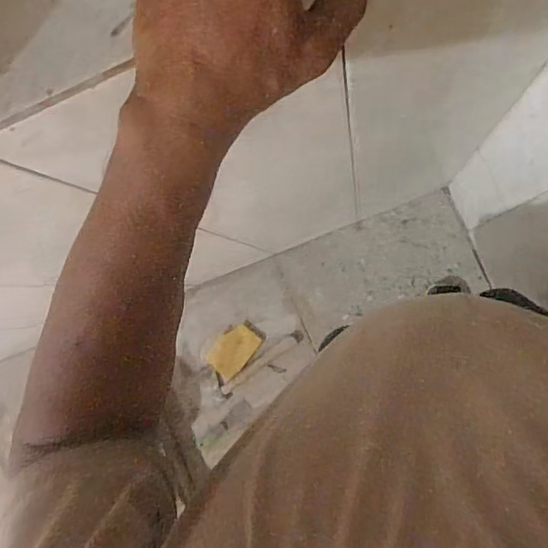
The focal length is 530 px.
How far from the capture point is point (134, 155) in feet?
0.928

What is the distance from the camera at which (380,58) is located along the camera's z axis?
1.162m

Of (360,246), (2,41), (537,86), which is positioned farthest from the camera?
(360,246)

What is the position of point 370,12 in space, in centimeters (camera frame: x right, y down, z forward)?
(20.0, -54.4, 109.6)

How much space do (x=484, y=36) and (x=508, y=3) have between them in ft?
0.229

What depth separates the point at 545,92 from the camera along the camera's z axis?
2.137 feet

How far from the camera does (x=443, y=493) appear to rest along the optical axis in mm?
386

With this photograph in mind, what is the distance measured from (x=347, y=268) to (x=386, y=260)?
0.338 ft

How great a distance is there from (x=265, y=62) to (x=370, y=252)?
1.147 meters

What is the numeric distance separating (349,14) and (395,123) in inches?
39.92

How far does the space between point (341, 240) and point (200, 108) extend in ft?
3.702

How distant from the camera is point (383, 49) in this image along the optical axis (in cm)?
114.7

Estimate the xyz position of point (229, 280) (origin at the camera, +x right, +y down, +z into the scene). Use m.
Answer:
(-0.120, 0.017, 1.425)

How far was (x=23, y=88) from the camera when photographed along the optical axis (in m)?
0.312

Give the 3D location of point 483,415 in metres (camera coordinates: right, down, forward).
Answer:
(0.152, 0.103, 0.385)

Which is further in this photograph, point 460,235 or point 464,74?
point 460,235

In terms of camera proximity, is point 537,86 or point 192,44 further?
point 537,86

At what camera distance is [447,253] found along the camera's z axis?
52.80 inches

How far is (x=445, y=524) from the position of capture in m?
0.380

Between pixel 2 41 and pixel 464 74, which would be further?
pixel 464 74

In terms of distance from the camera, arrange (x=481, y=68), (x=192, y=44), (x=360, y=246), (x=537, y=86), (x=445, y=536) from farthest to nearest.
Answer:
(x=360, y=246) → (x=481, y=68) → (x=537, y=86) → (x=445, y=536) → (x=192, y=44)

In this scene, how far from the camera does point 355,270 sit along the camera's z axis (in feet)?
4.556

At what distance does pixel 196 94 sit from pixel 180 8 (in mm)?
41
